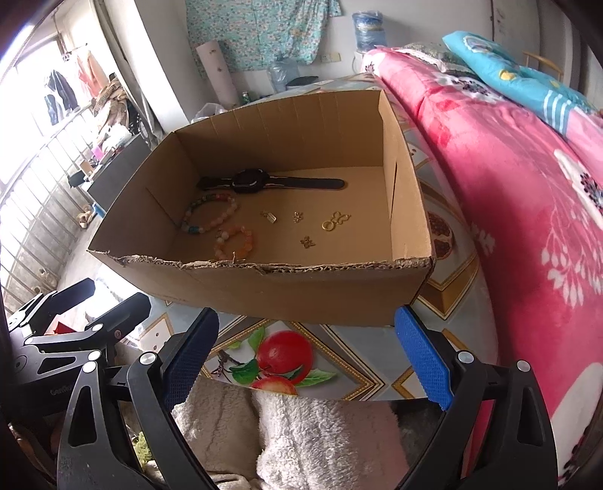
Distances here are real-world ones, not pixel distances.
Say how far pixel (269, 349) is from pixel (309, 354).
Answer: ~3.7 cm
what is distance of pixel (141, 294) to the camera
Answer: ~12.0 cm
how far is it pixel (141, 294) to pixel (268, 193)
Answer: ~21.7 cm
